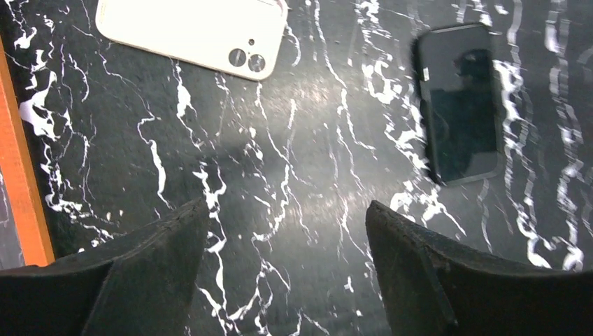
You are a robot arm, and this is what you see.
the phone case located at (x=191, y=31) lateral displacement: left: 8 cm
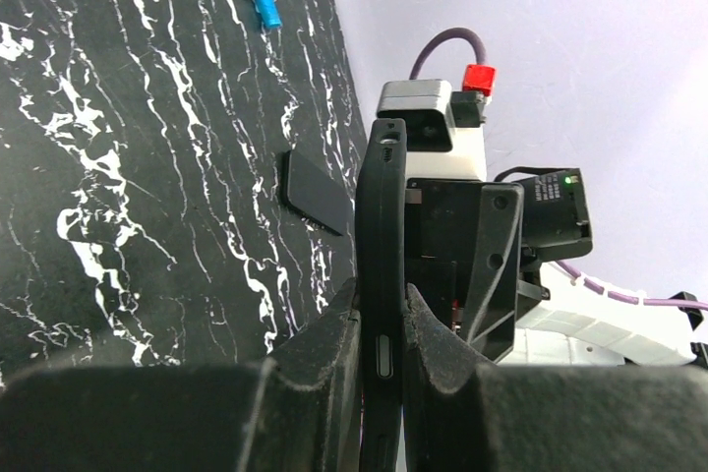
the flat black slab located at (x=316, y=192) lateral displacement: left: 9 cm
